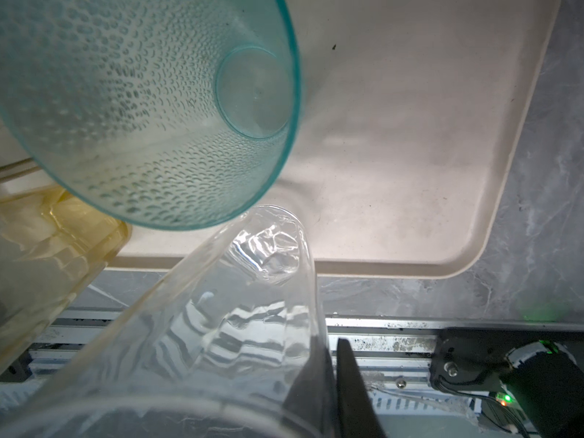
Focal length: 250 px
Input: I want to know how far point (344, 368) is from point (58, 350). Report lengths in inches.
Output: 13.0
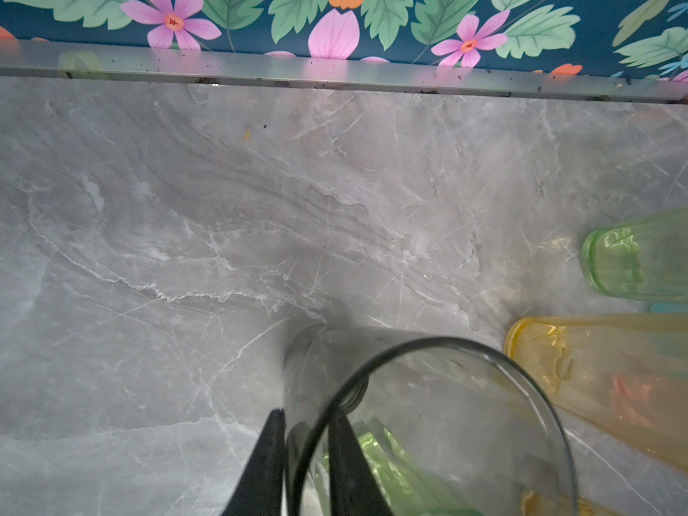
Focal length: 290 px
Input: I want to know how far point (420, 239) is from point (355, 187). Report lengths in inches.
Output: 2.6
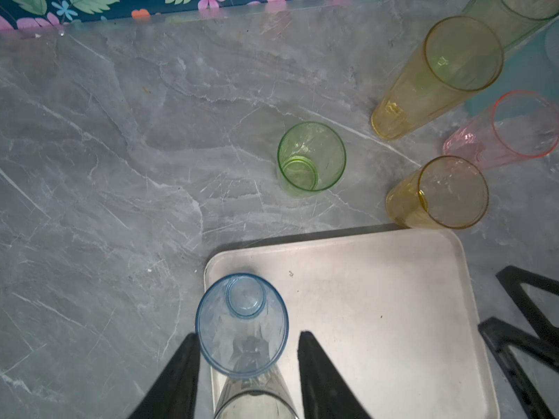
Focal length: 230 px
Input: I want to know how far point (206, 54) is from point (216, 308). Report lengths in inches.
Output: 15.5
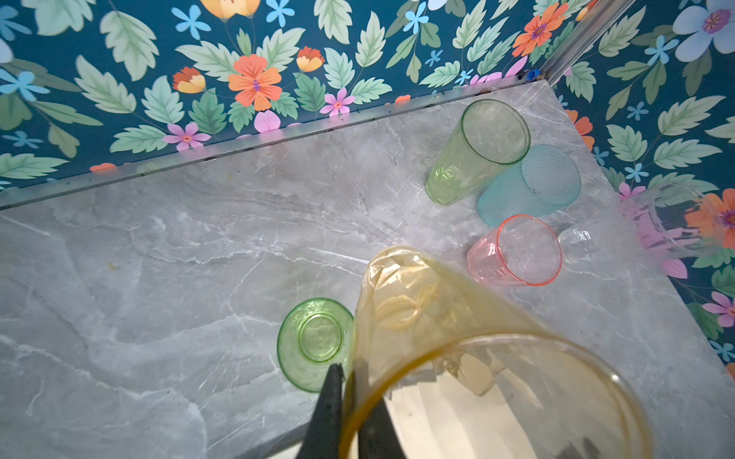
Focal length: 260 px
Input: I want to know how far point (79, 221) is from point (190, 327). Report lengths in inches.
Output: 8.4
